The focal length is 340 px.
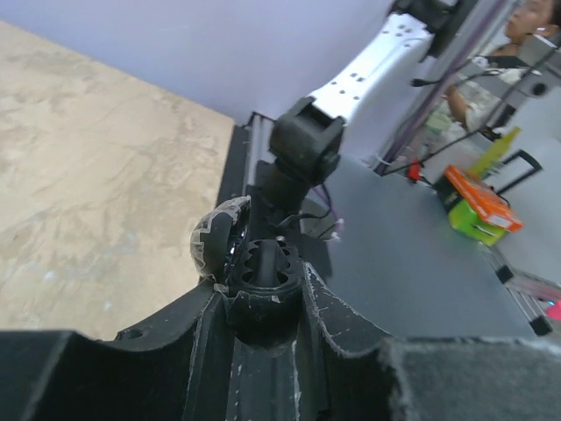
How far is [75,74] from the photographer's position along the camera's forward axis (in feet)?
1.75

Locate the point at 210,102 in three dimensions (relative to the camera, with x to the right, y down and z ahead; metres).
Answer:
(-0.153, -0.226, 0.694)

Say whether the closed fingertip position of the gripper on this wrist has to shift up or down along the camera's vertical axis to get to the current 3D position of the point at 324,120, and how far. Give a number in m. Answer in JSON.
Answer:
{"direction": "up", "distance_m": 0.135}

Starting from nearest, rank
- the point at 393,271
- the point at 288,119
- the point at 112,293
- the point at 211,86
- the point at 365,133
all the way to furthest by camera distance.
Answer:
the point at 112,293 → the point at 288,119 → the point at 393,271 → the point at 211,86 → the point at 365,133

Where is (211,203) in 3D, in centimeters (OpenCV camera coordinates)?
(-9.8, -1.2, 44.8)

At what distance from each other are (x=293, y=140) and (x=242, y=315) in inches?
12.71

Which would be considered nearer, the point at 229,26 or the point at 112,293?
the point at 112,293

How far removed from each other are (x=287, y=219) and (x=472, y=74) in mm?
509

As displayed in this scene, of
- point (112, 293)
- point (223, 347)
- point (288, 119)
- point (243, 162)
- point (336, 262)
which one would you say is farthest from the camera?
point (243, 162)

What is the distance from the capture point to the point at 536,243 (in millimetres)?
2191

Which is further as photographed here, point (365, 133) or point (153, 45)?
point (365, 133)

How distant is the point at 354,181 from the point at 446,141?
0.31m

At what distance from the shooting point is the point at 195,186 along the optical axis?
0.46 meters

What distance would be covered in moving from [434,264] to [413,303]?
0.451 ft

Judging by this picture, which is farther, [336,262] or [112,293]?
[336,262]

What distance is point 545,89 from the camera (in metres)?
0.65

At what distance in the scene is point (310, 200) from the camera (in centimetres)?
54.7

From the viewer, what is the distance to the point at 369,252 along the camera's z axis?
51.7cm

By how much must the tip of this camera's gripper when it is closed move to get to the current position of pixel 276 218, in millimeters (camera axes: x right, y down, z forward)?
(-5, -17, 317)

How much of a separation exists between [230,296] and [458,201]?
0.76 metres

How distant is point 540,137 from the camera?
239.5cm

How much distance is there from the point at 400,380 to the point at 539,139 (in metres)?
3.02

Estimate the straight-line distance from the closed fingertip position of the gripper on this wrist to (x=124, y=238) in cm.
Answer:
25.2

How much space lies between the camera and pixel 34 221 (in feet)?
1.03

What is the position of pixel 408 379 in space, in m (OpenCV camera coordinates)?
(0.011, 0.015, 0.031)

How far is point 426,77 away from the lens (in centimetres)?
66.6

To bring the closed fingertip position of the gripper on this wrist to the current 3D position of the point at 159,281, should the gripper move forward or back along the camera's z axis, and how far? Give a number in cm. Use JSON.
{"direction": "forward", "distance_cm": 17.9}
